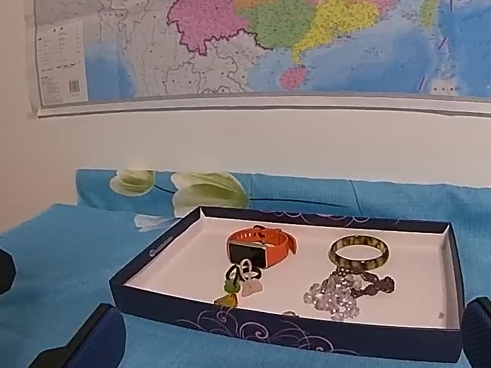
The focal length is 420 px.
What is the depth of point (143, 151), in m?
0.615
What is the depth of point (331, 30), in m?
0.476
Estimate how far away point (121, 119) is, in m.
0.609
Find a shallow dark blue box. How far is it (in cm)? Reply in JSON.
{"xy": [429, 304], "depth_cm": 33.8}
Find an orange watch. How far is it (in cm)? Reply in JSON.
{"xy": [241, 246], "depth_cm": 41.0}
